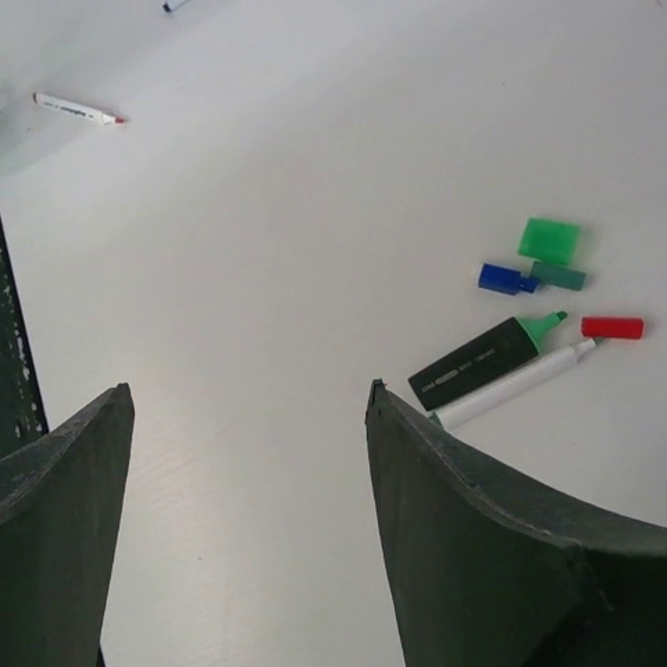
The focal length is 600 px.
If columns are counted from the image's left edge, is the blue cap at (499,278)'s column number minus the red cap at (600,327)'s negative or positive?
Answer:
negative
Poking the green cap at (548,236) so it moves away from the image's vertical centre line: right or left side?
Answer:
left
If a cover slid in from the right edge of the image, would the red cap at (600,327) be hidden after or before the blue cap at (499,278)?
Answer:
before
